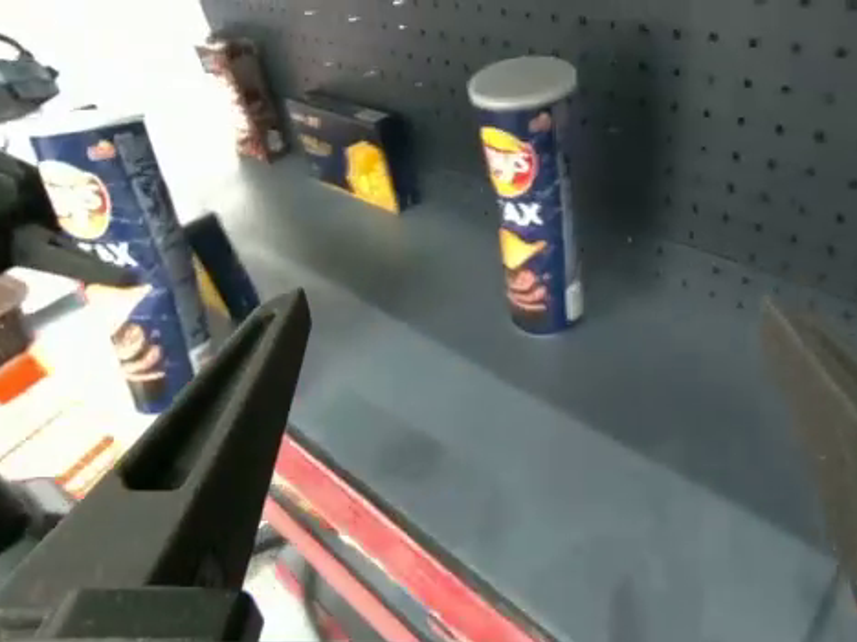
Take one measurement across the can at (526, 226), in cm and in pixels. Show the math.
Real size ≈ 20.2 cm
Edges: (522, 57), (529, 330)
Size in the image = √((529 − 522)² + (330 − 57)²) = 273 px
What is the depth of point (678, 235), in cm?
51.5
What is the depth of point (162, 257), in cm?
37.9
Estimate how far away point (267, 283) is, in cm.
60.7
